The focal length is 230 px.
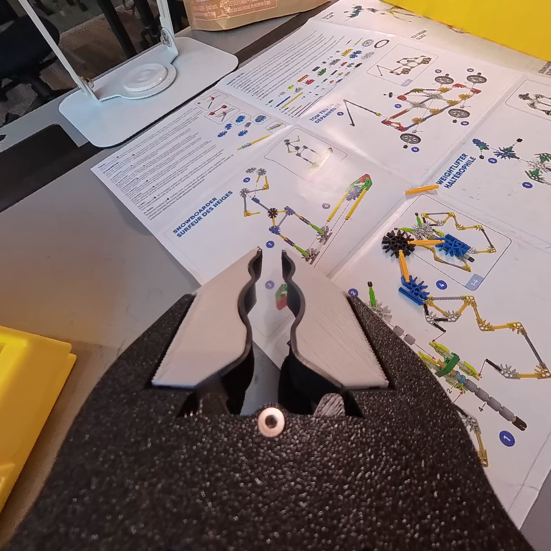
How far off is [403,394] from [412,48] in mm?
399

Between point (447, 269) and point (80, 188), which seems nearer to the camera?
point (447, 269)

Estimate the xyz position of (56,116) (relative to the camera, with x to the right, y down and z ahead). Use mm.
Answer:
(-304, -220, 321)

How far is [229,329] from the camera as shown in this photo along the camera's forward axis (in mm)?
81

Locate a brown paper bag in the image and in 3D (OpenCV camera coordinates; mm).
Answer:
(238, 12), at (-56, -397, 349)

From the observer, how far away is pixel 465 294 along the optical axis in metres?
0.156

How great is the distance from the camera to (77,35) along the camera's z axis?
231.6cm

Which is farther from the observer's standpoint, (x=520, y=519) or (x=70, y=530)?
(x=520, y=519)

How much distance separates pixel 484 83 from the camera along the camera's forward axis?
24.1 centimetres

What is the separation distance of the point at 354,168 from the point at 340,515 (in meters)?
0.232

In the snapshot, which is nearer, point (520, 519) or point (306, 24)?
point (520, 519)

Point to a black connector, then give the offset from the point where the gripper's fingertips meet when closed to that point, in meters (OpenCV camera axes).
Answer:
(396, 240), offset (0.092, -0.012, 0.023)

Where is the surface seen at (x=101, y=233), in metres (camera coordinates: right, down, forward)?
(-0.165, -0.039, 0.219)

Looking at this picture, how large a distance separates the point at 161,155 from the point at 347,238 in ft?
0.727

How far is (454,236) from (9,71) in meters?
1.978

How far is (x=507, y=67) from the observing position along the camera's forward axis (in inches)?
9.69

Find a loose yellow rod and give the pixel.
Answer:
(422, 189)

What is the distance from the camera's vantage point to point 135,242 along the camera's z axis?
20.9 cm

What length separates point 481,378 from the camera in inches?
5.31

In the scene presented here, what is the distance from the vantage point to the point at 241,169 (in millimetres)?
232

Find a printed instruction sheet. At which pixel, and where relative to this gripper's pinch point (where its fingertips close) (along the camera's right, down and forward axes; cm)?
[208,178], offset (-6.7, -8.2, 7.9)
